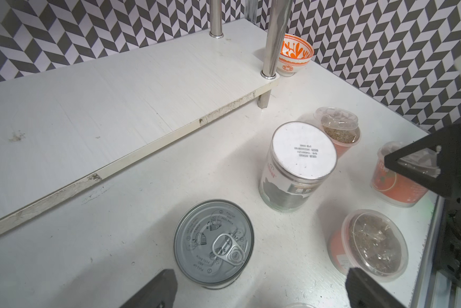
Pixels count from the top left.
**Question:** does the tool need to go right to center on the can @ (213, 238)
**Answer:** Nope

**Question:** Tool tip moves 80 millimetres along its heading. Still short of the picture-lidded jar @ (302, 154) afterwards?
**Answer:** Yep

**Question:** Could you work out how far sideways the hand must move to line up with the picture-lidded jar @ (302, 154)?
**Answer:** Right 6.1 centimetres

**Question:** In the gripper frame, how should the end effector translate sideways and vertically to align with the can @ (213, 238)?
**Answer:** Left 3.5 centimetres and down 4.1 centimetres

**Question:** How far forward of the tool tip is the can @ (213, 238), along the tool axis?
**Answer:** 6.0 centimetres

